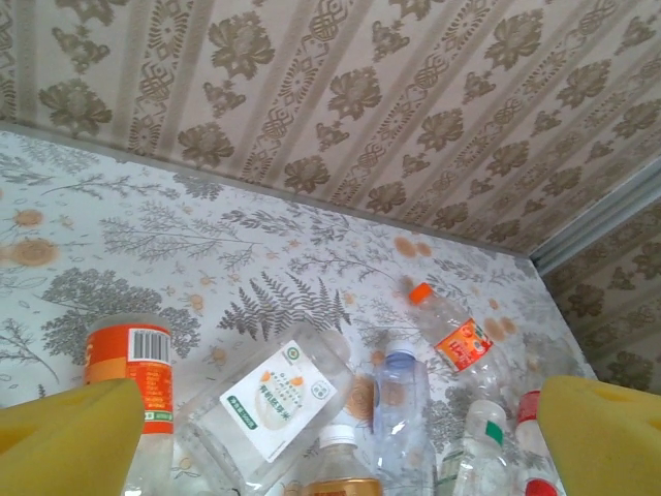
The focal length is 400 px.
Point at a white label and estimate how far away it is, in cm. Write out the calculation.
Location: (274, 402)
Endpoints: (254, 370), (303, 427)
Span in the image = √((303 - 254)² + (427 - 370)²) = 75 px
Physical span ≈ 5.9 cm
Distance = focal length × physical span / span in the image = 400 × 5.9 / 75 = 31.5 cm
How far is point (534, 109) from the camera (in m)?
0.550
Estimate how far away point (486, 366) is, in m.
0.464
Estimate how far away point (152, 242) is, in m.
0.409
